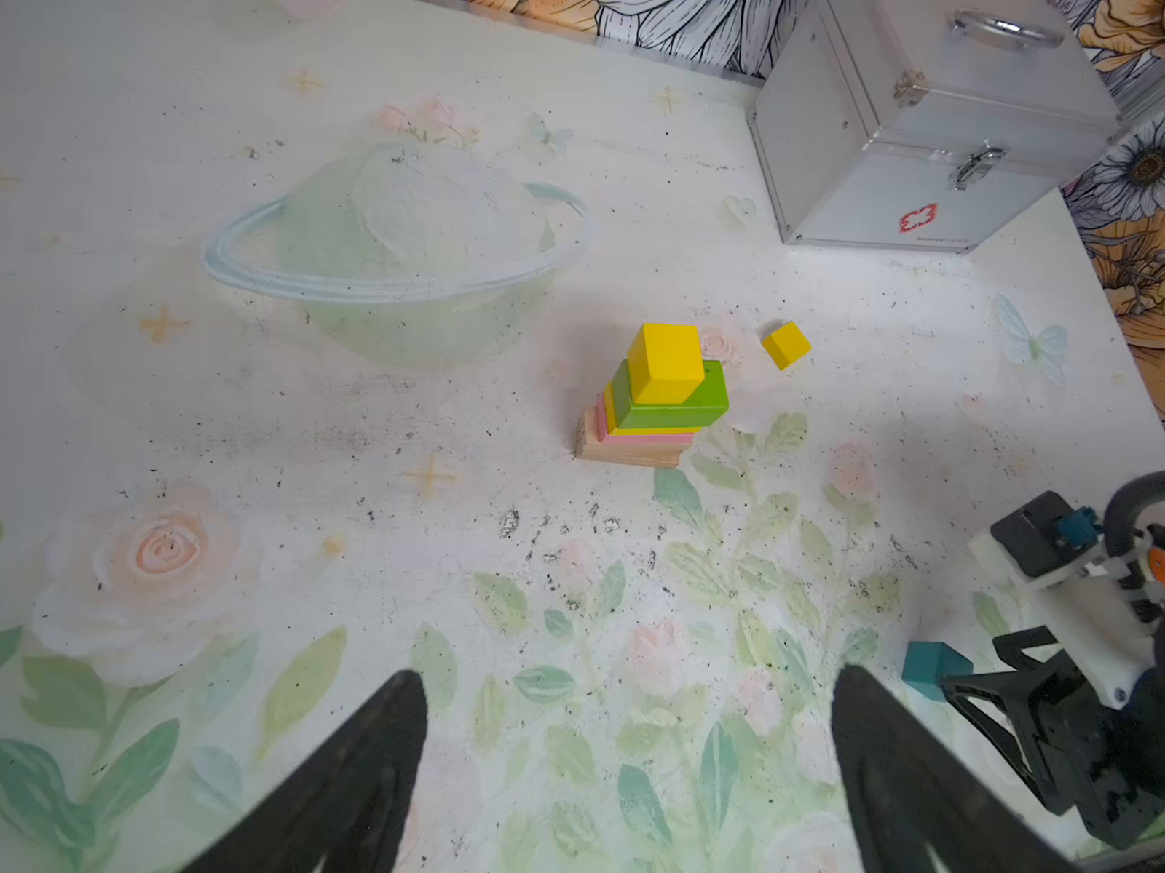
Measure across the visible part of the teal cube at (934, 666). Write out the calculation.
Actual size ~ 3.8 cm
Opposite edges: (918, 691), (948, 646)
Size in the image = sqrt((948 - 918)**2 + (691 - 646)**2) = 54 px
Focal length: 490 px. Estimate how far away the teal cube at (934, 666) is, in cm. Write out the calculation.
Depth = focal length * actual size / size in the image = 490 * 3.8 / 54 = 34.5 cm
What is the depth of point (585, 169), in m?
0.448
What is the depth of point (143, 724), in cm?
24.6
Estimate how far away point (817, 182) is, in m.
0.440
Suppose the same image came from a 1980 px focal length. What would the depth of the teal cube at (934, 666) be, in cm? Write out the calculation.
Depth = focal length * actual size / size in the image = 1980 * 3.8 / 54 = 139.3 cm
